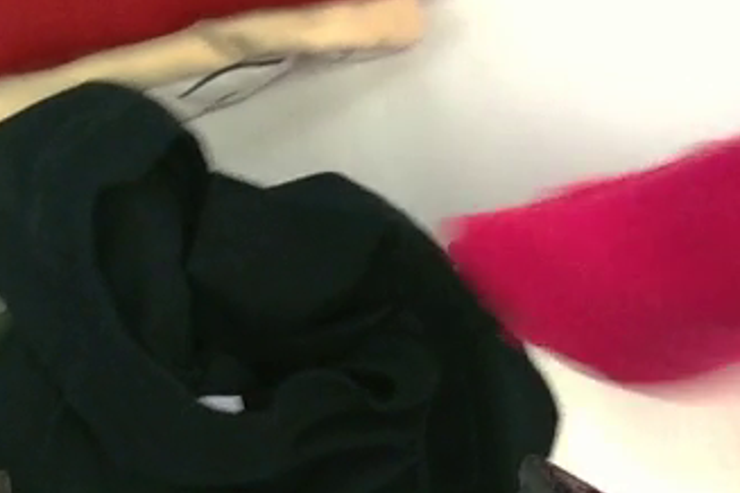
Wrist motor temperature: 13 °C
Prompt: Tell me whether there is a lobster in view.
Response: No, there is no lobster in view.

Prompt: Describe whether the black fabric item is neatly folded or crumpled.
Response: Crumpled

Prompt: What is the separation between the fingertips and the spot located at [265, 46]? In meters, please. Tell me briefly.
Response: Something like 0.262 m.

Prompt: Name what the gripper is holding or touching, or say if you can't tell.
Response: Can't tell; possibly the black fabric

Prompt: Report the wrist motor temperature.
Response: 13 °C

